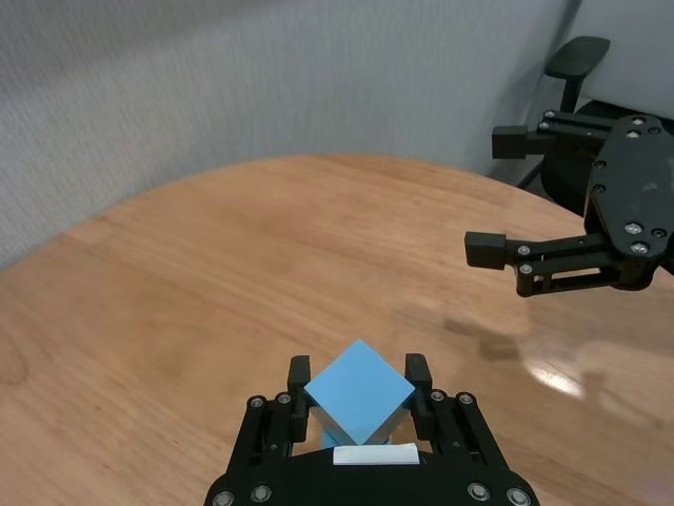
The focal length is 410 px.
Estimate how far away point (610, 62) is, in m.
1.013
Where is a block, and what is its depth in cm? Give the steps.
Position in the image: (359, 394)
Edges: (327, 367), (391, 431)
Apparent span = sqrt((391 - 327)^2 + (431 - 367)^2) = 91 px
Real span: about 3.4 cm
Distance from the camera = focal length * real span / apparent span = 410 * 3.4 / 91 = 15.3 cm
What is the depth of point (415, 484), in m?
0.097
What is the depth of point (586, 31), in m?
1.005
